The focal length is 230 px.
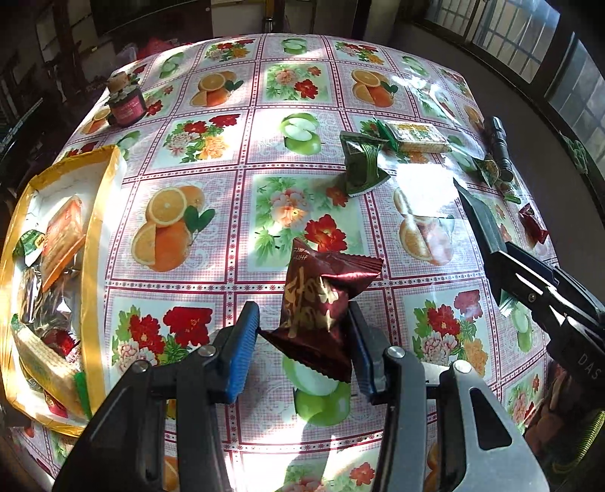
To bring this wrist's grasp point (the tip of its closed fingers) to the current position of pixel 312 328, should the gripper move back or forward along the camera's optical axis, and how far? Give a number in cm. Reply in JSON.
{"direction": "back", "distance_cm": 3.4}

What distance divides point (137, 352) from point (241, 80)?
372mm

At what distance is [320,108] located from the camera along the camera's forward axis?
273mm

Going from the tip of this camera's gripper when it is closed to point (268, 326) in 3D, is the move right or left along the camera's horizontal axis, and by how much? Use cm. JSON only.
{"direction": "left", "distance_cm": 2.2}

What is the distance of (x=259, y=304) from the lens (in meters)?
0.162

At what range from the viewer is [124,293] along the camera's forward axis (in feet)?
0.501

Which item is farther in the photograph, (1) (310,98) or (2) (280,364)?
(1) (310,98)

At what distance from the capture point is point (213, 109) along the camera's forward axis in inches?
10.33

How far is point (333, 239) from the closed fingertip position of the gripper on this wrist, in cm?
7.9

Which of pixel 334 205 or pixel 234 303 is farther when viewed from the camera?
pixel 334 205

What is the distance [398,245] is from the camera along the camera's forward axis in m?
0.194

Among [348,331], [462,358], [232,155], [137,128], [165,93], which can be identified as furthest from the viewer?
[165,93]

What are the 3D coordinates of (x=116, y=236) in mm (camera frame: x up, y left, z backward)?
(13, 179, -174)

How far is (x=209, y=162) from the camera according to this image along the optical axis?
217 millimetres

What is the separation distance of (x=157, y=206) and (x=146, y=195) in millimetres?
26

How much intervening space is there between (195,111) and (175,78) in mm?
137

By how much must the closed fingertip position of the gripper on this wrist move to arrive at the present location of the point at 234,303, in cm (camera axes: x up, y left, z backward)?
(-0.4, 4.7, -3.0)

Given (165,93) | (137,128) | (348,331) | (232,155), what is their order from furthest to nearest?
(165,93) > (137,128) > (232,155) > (348,331)

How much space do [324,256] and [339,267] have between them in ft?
0.036

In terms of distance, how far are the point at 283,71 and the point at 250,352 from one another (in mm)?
374

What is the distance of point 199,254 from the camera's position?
0.174 m

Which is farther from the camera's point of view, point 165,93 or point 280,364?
point 165,93

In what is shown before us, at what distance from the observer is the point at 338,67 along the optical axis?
288 mm

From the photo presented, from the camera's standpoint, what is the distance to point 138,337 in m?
0.140

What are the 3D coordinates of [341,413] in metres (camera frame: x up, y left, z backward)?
(-0.115, -0.029, -0.132)

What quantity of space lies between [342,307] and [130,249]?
18.7 cm

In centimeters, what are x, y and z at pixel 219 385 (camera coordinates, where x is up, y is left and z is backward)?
(-4.4, 2.6, -6.3)
